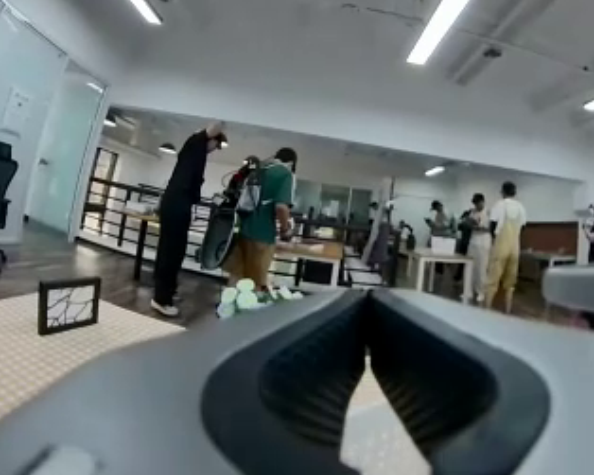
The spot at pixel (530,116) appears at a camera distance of 3.155 m.
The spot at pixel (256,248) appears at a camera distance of 2.348 m.
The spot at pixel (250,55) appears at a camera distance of 3.397 m.
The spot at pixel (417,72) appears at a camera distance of 3.240 m.
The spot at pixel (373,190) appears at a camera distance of 4.466 m.
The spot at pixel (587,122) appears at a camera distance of 2.942 m.
